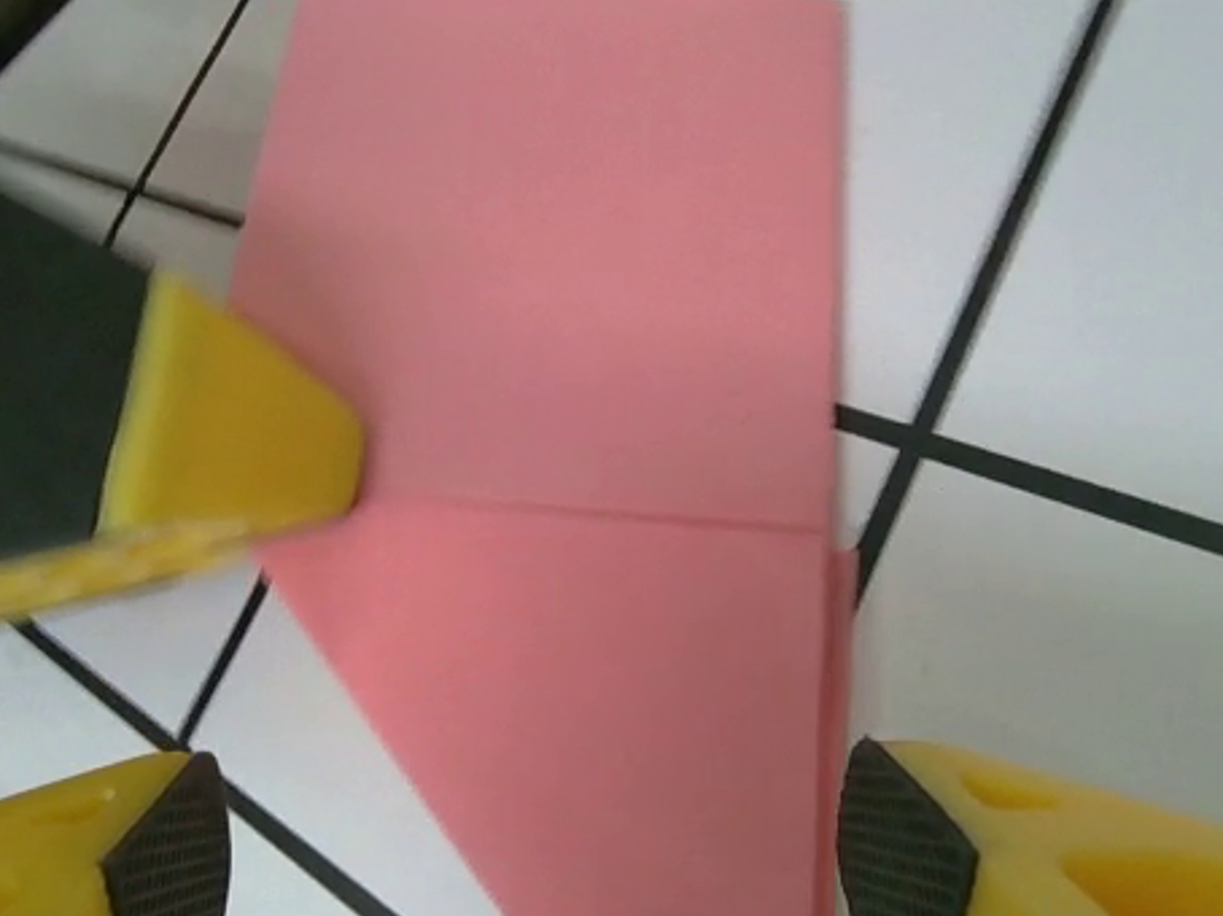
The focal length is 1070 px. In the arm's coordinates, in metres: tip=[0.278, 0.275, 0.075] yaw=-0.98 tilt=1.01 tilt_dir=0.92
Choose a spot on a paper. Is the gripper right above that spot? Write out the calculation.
Paper: pixel (591, 427)
Going straight down, the gripper lands at: (744, 852)
Offset right in the image ~ -0.016 m
Offset up in the image ~ 0.065 m
Image right, in the arm's axes = (cos(yaw), sin(yaw)) = (cos(-0.98), sin(-0.98)) = (0.557, -0.830)
Image up, in the arm's axes = (-sin(yaw), cos(yaw)) = (0.830, 0.557)
Move = offset right * image right + offset up * image up = -0.016 * (0.557, -0.830) + 0.065 * (0.830, 0.557) = (0.045, 0.049) m
Target = tip + move = (0.278, 0.275) + (0.045, 0.049) = (0.323, 0.324) m
Length of the move = sqrt(0.045**2 + 0.049**2) = 0.067 m
Lined up (within 0.02 m)? 0.067 >= 0.02, so no
